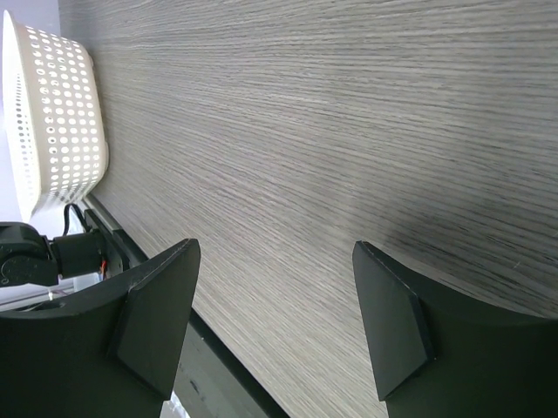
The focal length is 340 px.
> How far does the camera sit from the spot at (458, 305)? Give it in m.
~0.079 metres
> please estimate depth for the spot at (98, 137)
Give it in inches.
~17.1 inches
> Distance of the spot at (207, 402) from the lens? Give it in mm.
~315 millimetres
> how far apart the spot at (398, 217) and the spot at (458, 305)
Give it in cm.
~7.1 centimetres
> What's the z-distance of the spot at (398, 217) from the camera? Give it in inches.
~5.8 inches
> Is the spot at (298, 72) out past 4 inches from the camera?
yep
